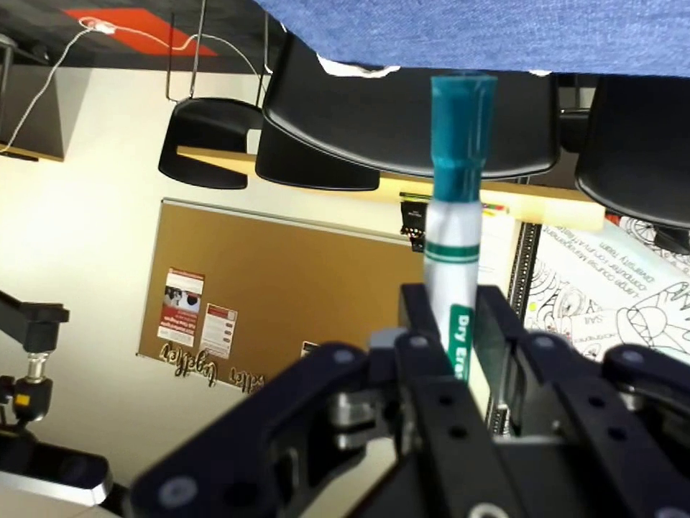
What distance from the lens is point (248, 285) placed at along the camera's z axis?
3.11m

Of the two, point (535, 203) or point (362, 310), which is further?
point (362, 310)

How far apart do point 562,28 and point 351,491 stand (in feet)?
9.32

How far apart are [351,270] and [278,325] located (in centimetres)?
54.8

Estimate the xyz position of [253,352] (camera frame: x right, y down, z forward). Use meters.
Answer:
(-0.532, 0.546, 3.074)

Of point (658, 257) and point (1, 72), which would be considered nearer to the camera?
point (658, 257)

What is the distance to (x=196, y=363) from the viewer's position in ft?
10.63

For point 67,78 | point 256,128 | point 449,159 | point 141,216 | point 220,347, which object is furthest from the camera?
point 67,78

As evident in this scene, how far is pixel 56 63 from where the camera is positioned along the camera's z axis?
383.3cm

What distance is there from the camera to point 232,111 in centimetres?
254.2

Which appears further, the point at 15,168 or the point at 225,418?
the point at 15,168

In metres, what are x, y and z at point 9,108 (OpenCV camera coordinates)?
(-2.479, -1.110, 3.949)

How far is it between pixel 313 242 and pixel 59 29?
2.09 metres

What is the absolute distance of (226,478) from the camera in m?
0.09

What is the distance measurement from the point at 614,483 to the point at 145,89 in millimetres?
3902

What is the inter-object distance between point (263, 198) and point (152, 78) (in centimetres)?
122.7

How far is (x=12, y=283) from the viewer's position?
3977 mm

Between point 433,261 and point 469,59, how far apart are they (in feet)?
1.45

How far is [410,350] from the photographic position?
12.4cm

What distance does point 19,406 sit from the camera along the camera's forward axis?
451 mm

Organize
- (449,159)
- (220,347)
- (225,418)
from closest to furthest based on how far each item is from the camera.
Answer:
(225,418) < (449,159) < (220,347)

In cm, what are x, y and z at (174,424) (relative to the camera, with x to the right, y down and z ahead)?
(-105.9, 102.5, 328.9)

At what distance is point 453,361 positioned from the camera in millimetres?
161
